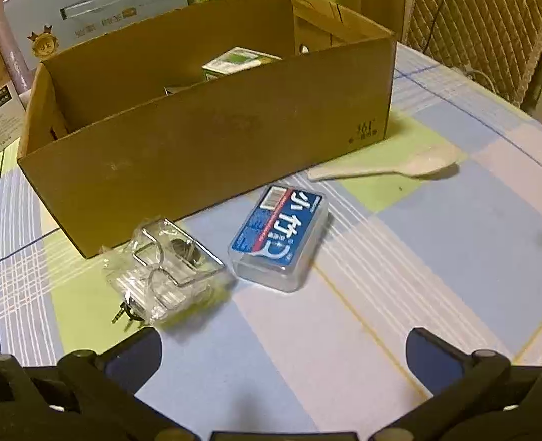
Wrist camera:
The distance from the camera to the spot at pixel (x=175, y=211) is 35.0 centimeters.
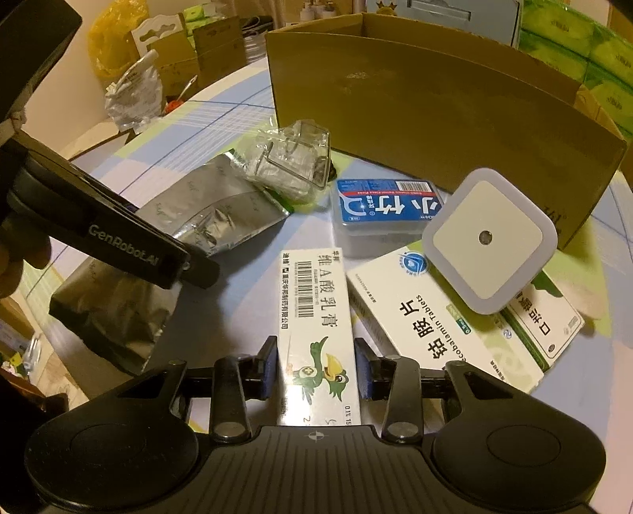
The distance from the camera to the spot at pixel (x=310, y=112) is 28.5 centimeters.
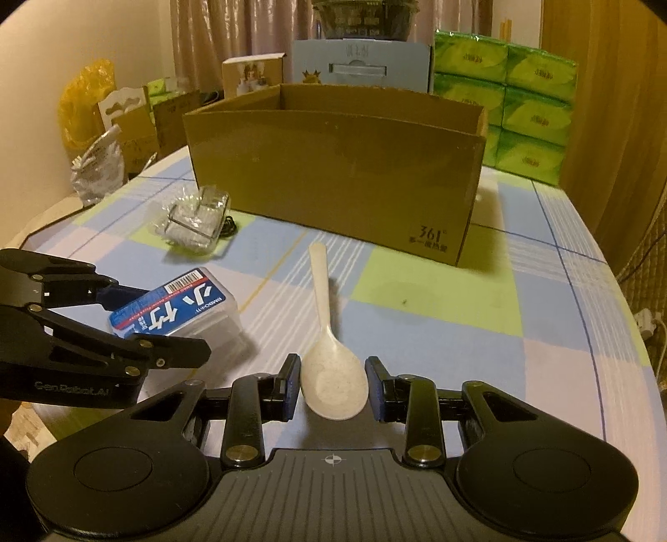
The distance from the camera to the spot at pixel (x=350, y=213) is 31.3 centimeters.
